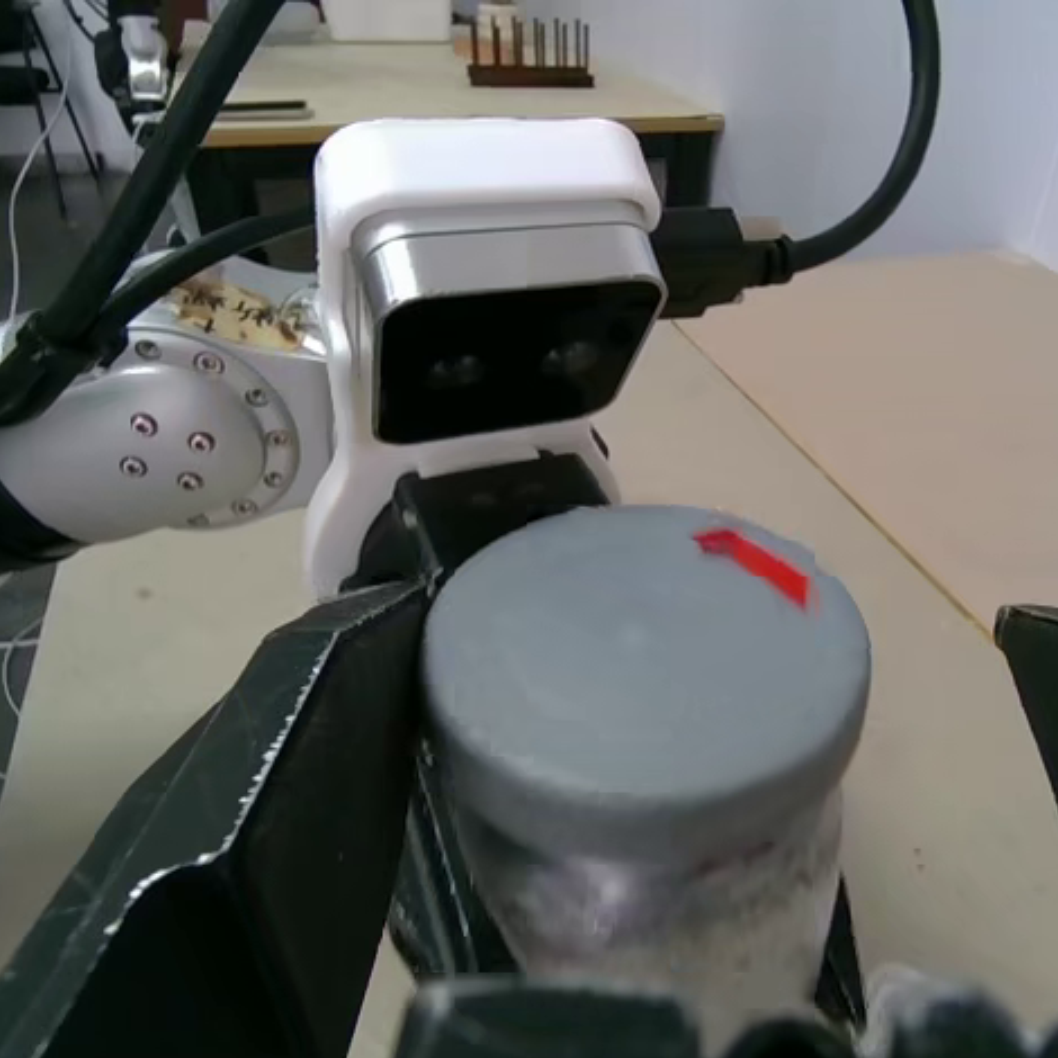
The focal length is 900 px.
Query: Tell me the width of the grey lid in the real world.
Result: 1.7 inches
